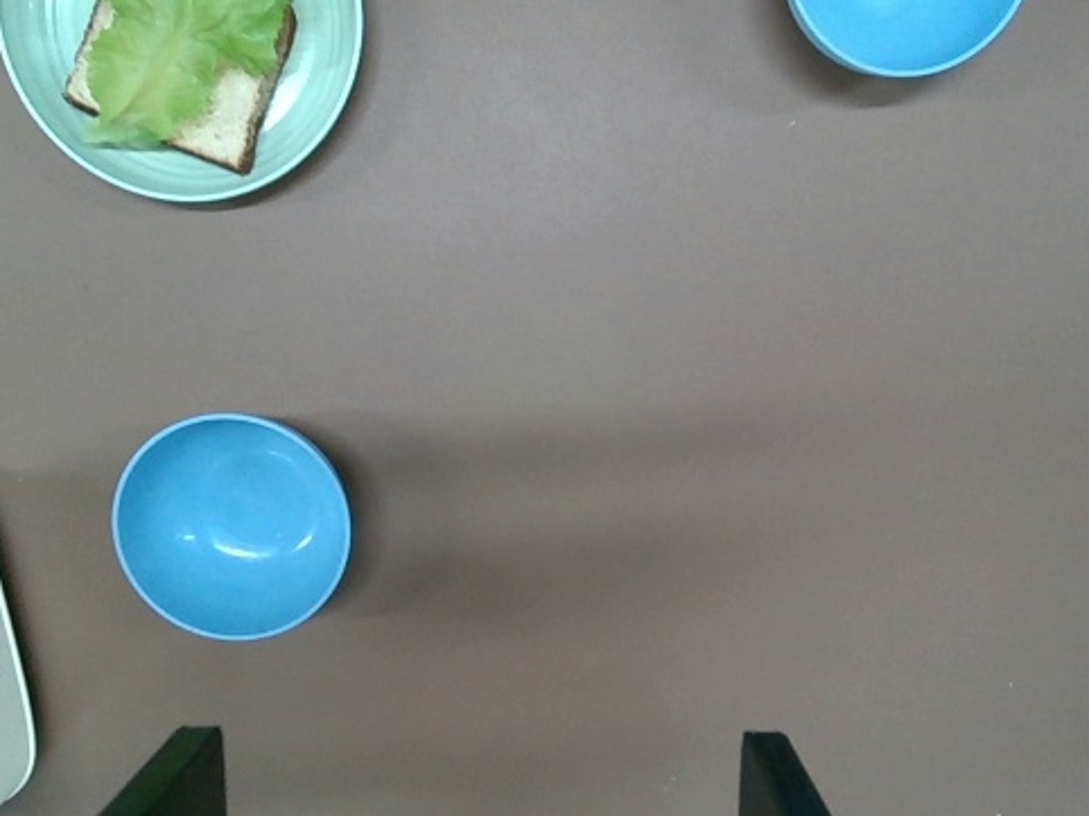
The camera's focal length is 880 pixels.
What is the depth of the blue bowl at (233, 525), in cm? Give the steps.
Actual size ≈ 13.4 cm
Edge pixels: (111, 527), (351, 527)
Size in pixels = 351 - 111 = 240 px
Depth = focal length · actual size / size in pixels = 880 · 13.4 / 240 = 49.1 cm
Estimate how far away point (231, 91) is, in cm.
48.9
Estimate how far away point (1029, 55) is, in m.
0.511
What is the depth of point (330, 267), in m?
0.525
